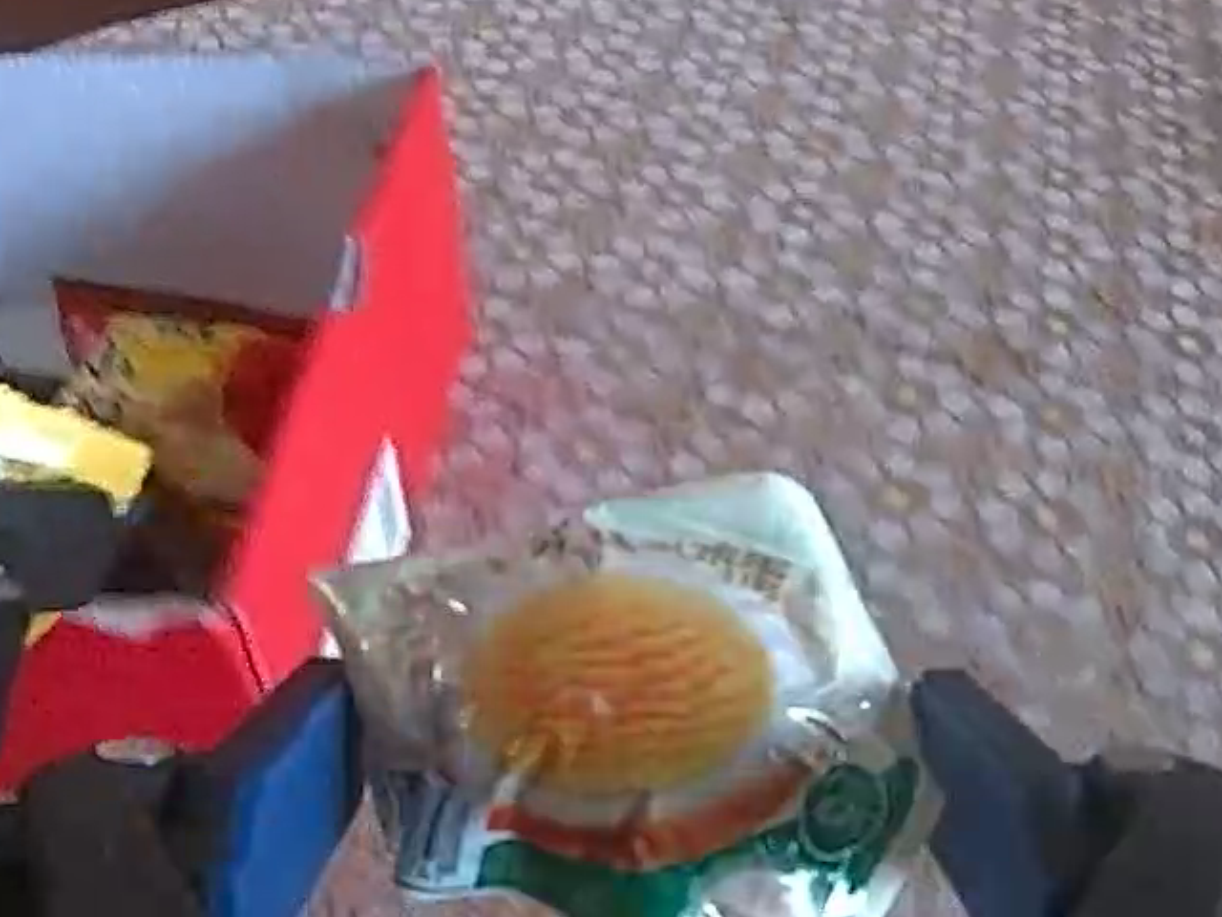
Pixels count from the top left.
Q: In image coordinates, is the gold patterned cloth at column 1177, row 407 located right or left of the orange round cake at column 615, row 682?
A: right
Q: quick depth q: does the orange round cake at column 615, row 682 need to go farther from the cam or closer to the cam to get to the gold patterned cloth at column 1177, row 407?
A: farther
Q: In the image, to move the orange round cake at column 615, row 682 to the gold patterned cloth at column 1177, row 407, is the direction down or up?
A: up
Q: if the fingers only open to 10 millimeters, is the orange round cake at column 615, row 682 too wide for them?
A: yes
